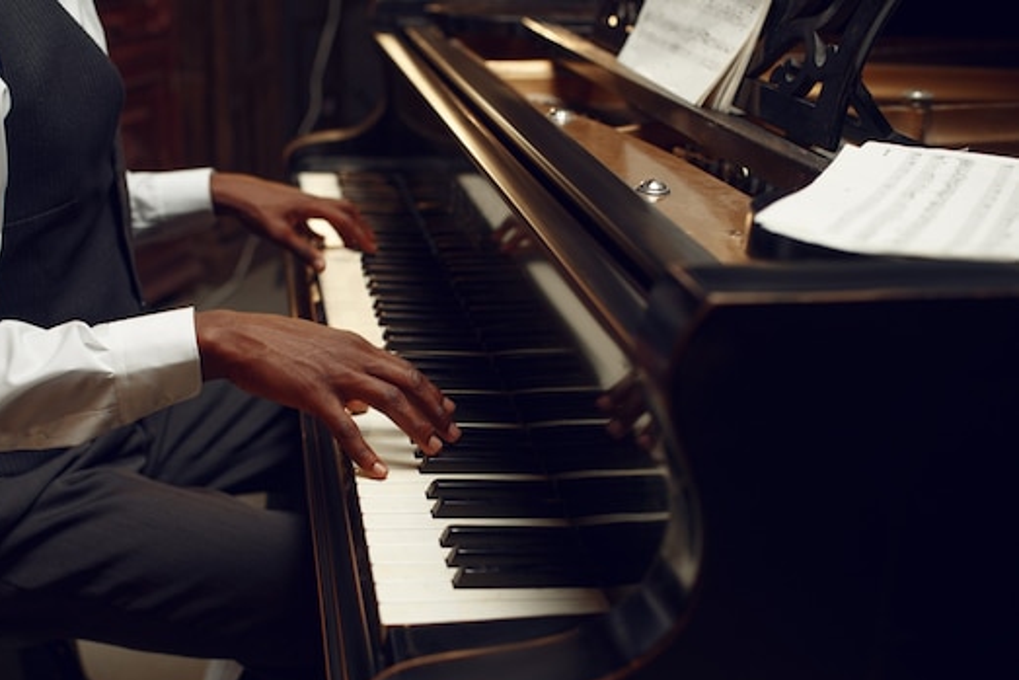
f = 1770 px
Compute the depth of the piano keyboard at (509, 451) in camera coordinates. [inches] 60.4
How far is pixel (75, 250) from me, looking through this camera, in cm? 172.4
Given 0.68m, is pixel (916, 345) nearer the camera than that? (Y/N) N.
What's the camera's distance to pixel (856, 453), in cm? 117.9
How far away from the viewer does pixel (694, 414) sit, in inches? 45.5
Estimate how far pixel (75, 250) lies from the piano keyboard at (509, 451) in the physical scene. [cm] 49.2
